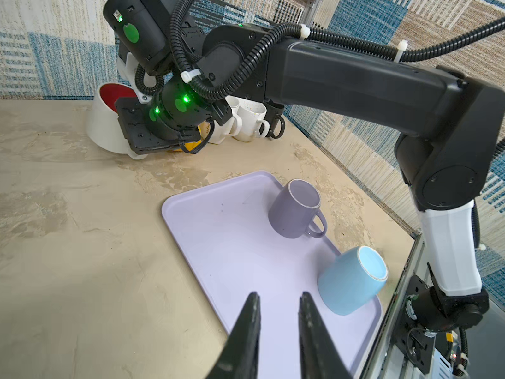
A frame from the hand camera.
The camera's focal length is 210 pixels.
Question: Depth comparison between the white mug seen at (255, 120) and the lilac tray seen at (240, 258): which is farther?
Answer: the white mug

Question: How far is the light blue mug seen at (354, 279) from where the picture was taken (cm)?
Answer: 33.3 centimetres

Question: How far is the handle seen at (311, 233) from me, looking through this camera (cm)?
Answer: 45.3 centimetres

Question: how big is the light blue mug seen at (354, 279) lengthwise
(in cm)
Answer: 12.3 centimetres

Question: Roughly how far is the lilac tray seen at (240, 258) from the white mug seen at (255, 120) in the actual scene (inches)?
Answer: 13.2 inches

